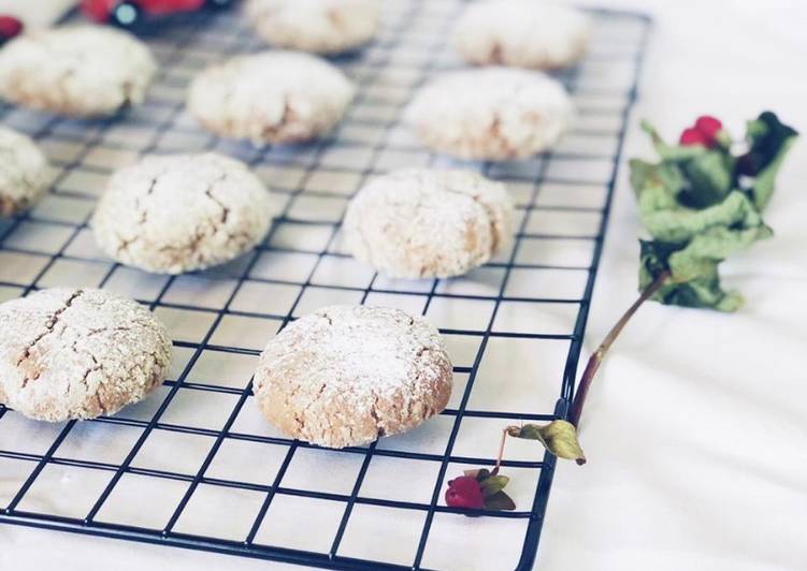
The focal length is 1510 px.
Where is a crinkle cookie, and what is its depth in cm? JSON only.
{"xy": [352, 375], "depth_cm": 38.4}
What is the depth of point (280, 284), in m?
0.45
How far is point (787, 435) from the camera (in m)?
0.39
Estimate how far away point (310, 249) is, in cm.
46.6
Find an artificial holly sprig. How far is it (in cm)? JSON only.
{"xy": [675, 253], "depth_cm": 43.2}
